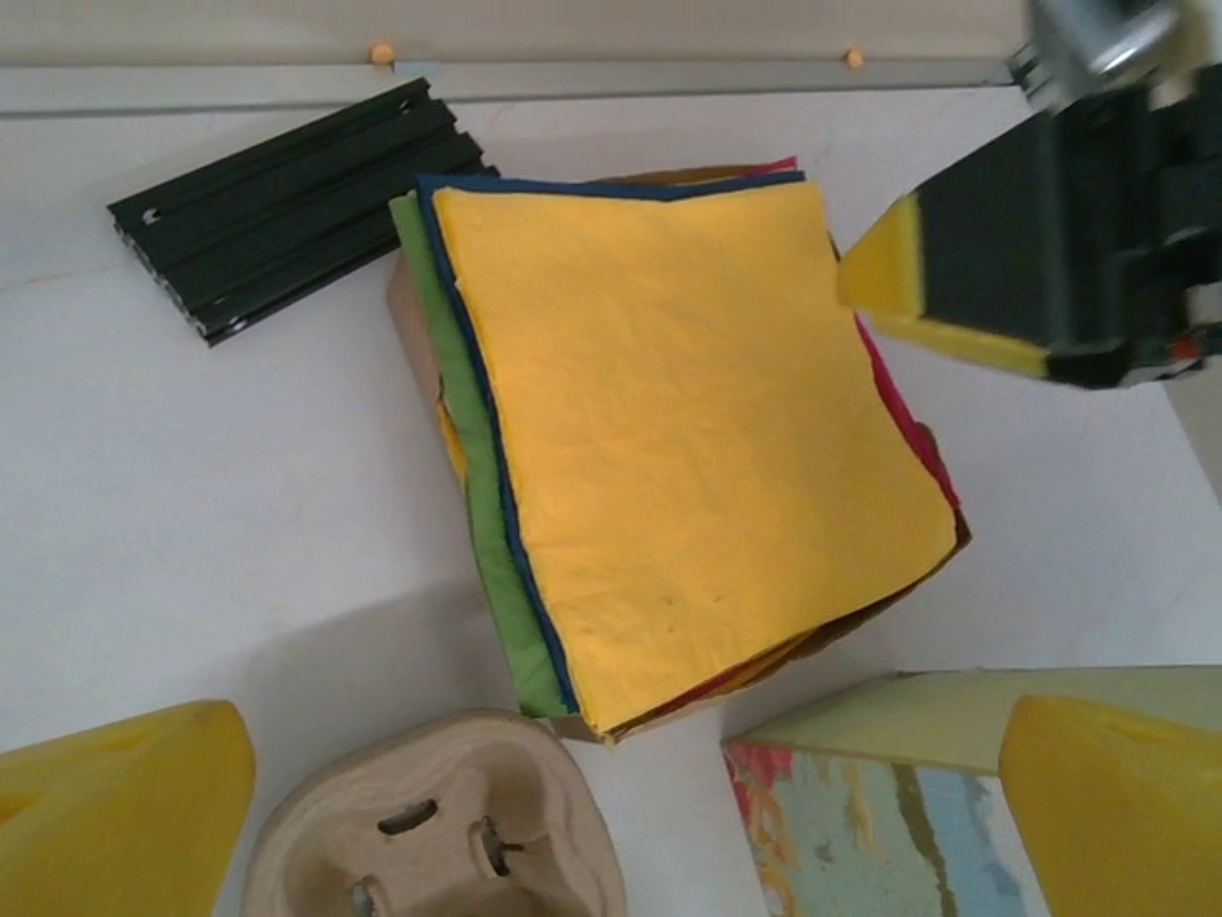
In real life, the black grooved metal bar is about 14.8 centimeters long.
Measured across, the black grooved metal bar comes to 6.1 centimeters.
